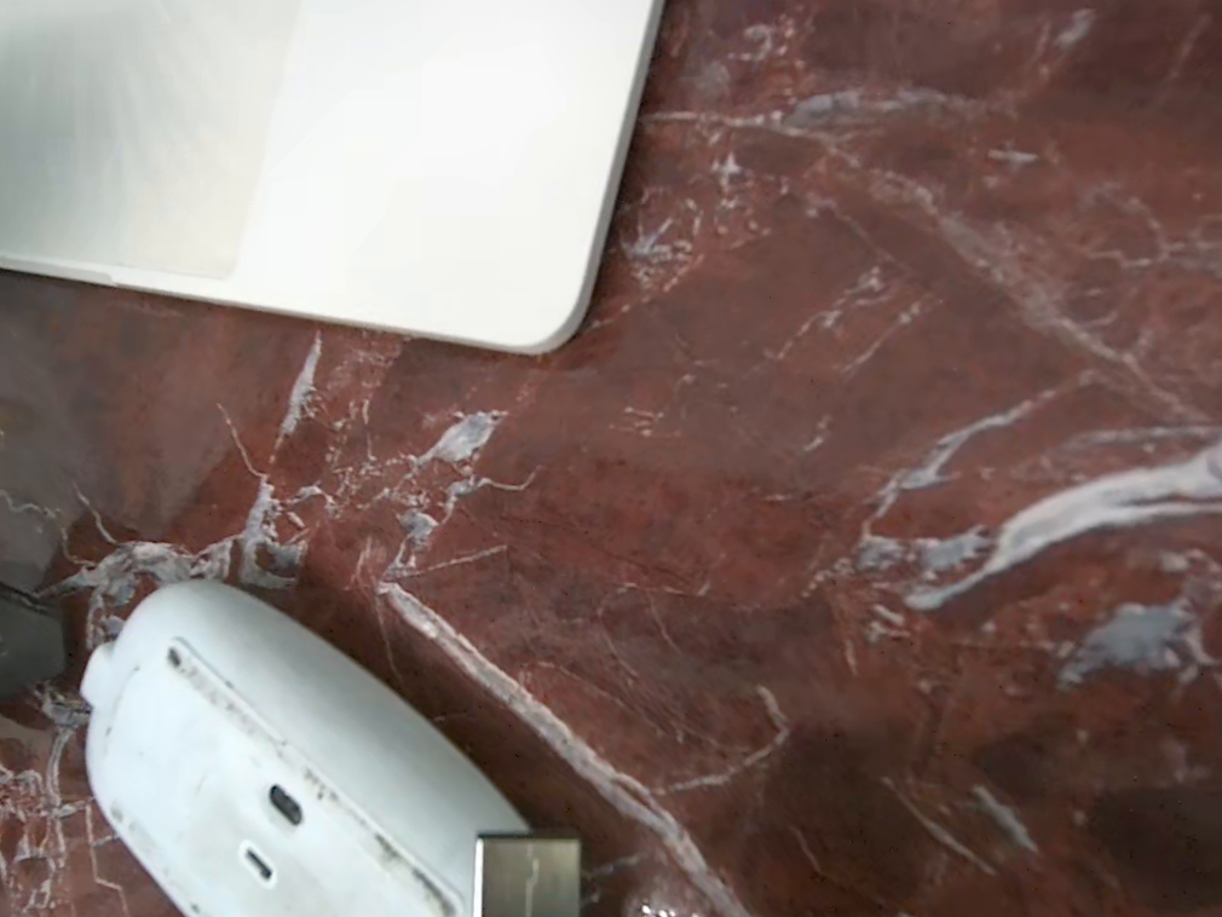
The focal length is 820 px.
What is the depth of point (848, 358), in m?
0.130
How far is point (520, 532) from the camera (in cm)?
15.4
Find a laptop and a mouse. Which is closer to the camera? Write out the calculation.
Laptop: at (252, 67), depth: about 18.5 cm
Mouse: at (284, 792), depth: about 14.1 cm
Depths: 14.1 < 18.5
Closer to the camera: mouse
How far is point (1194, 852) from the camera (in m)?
0.105
